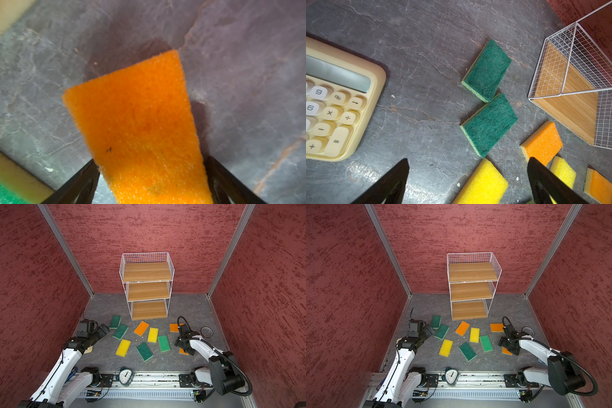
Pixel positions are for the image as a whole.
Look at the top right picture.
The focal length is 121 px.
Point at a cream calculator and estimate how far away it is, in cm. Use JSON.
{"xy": [334, 101], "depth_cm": 15.3}
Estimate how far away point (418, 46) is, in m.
0.225
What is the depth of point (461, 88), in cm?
25.0
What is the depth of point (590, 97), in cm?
41.6
